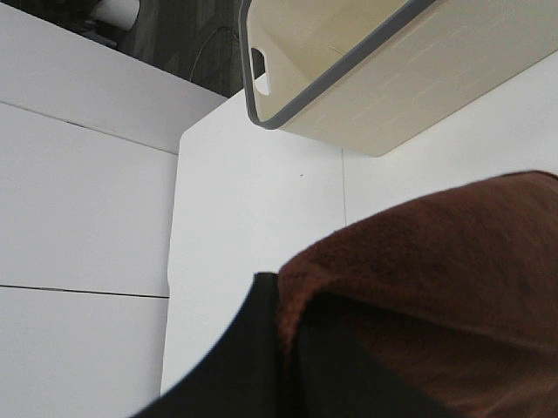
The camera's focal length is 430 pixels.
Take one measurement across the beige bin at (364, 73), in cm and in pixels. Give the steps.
True size ≈ 32.0 cm
Edge pixels: (244, 77), (509, 77)
Apparent size = 509 - 244 = 265 px
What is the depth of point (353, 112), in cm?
51.5
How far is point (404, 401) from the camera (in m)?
0.06
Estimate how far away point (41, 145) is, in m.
0.99
